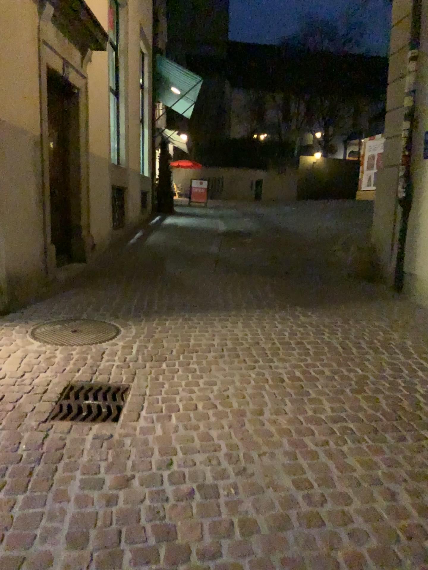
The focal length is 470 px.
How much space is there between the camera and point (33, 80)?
4.41m

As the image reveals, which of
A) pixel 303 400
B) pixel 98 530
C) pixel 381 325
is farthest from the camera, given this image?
pixel 381 325

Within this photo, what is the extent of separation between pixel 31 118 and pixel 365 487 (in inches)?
162

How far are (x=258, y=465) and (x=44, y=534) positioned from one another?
0.92 meters

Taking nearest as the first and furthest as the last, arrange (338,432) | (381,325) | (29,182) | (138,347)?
(338,432), (138,347), (381,325), (29,182)

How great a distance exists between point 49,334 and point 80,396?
3.74ft

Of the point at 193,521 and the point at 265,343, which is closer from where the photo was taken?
the point at 193,521

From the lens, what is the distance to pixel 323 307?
4.62 meters

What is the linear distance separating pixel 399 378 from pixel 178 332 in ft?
5.69

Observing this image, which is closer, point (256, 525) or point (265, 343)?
point (256, 525)

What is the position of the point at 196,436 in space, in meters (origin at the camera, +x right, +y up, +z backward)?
(-0.09, -0.79, -2.38)

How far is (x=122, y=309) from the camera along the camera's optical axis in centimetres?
444

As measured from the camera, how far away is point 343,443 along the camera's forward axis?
232 cm

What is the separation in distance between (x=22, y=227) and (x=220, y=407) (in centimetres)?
285

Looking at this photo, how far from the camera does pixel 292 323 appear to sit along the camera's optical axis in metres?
4.16

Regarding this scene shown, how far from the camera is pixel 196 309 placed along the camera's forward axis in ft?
14.6

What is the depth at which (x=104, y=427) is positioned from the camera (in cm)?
246

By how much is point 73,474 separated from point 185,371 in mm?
1223

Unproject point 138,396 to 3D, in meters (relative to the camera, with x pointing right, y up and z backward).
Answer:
(-0.45, -0.70, -2.83)

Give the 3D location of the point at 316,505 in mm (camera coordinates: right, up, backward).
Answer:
(409, -897, -1871)

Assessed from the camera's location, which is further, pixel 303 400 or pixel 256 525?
pixel 303 400

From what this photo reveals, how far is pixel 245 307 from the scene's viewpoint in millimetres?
4562

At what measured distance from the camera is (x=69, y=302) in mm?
4590
